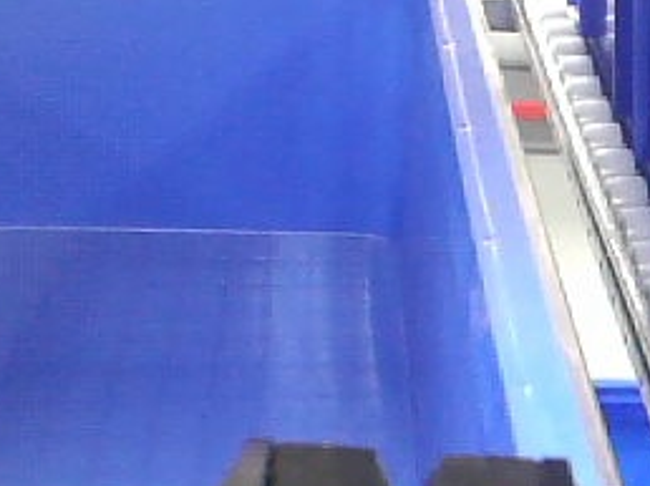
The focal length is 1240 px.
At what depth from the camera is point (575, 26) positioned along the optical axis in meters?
0.924

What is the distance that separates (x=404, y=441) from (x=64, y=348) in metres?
0.156

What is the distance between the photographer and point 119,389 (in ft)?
1.711

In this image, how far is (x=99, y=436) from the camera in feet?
1.629

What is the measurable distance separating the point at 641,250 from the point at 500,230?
34.6cm

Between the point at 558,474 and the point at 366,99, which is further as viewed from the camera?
the point at 366,99

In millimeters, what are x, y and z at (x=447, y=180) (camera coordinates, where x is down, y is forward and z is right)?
(-21, 402, 40)

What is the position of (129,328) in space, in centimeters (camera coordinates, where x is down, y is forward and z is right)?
(3.8, 55.6, -8.7)

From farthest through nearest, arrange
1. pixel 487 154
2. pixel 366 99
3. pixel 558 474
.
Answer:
pixel 366 99, pixel 487 154, pixel 558 474

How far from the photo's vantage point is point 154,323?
0.560 m

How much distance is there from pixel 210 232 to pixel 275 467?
507mm

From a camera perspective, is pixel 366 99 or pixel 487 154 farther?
pixel 366 99

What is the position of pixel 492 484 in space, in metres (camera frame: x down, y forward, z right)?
(0.023, 0.115, 0.016)

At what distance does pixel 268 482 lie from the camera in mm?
115

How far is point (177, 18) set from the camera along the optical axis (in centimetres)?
57.0

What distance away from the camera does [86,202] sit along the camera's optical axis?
615 mm

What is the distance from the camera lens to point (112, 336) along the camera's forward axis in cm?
55.2

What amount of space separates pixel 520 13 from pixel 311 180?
17.29 inches

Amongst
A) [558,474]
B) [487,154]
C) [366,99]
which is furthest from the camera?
[366,99]

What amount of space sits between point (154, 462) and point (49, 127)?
7.47 inches

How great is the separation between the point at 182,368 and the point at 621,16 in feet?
1.208

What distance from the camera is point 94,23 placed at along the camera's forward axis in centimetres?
57.1

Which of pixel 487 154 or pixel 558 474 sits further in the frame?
pixel 487 154
